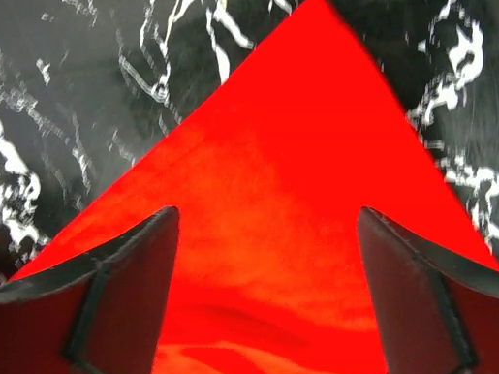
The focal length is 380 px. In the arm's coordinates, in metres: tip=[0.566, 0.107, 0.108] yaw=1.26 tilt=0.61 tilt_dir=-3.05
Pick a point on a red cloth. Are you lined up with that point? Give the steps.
Red cloth: pixel (304, 140)
Going straight down, the gripper lands at: (307, 153)
Gap right in the image ≈ -0.001 m
Gap up in the image ≈ 0.008 m
Image right, in the arm's axes = (cos(yaw), sin(yaw)) = (cos(1.26), sin(1.26)) = (0.306, 0.952)
Image up, in the arm's axes = (-sin(yaw), cos(yaw)) = (-0.952, 0.306)
Move = gap right × image right + gap up × image up = -0.001 × (0.306, 0.952) + 0.008 × (-0.952, 0.306) = (-0.008, 0.001) m
Goal = tip + move = (0.566, 0.107) + (-0.008, 0.001) = (0.558, 0.108) m
Length of the move = √((-0.008)² + 0.001²) = 0.008 m
Lined up (within 0.02 m)? 0.008 < 0.02, so yes
